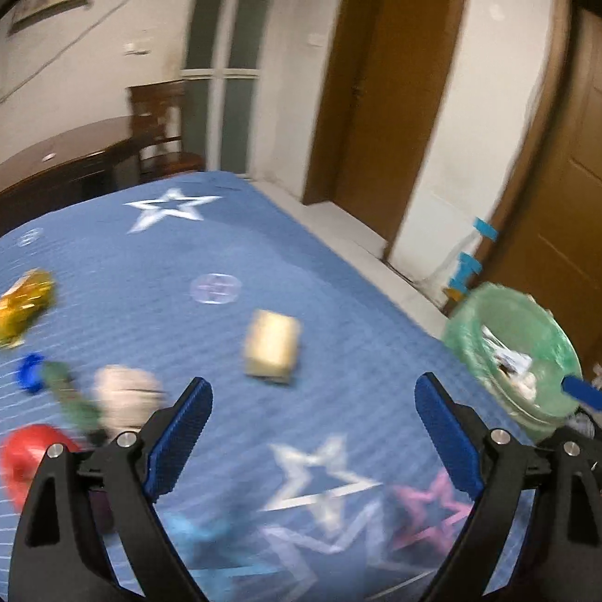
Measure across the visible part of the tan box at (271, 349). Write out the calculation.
True span ≈ 4.9 cm
Endpoints: (264, 378), (280, 313)
Span in the image = √((280 - 264)² + (378 - 313)²) = 67 px
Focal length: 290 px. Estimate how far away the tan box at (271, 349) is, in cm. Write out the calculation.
Distance from the camera = focal length × true span / span in the image = 290 × 4.9 / 67 = 21.2 cm
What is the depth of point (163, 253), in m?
0.285
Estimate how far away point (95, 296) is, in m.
0.224
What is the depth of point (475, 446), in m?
0.063
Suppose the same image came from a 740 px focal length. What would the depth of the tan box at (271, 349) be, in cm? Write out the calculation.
Distance from the camera = focal length × true span / span in the image = 740 × 4.9 / 67 = 54.1 cm
